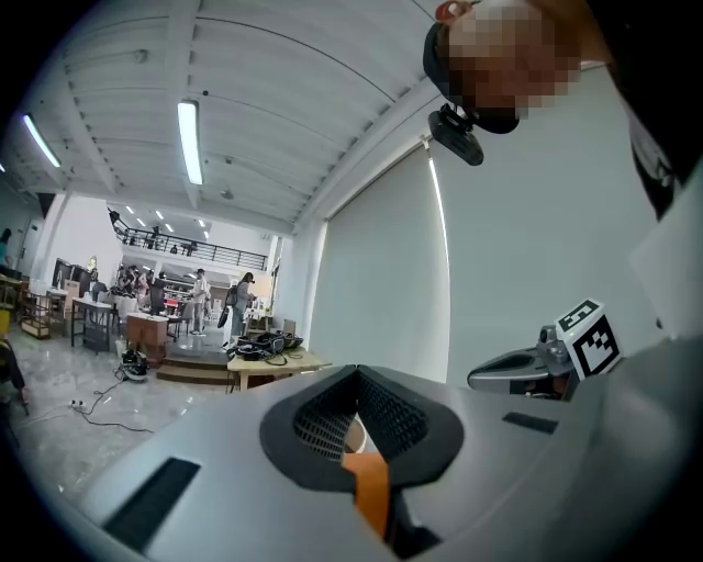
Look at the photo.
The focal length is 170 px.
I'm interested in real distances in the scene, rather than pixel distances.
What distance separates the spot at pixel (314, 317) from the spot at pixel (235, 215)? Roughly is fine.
2.3 meters

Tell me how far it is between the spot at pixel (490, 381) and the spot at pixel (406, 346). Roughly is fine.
0.9 meters

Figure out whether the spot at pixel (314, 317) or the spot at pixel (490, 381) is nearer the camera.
the spot at pixel (490, 381)

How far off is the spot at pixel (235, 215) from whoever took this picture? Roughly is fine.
2.4 meters

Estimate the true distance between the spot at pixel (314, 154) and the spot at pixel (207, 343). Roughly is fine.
3.9 meters

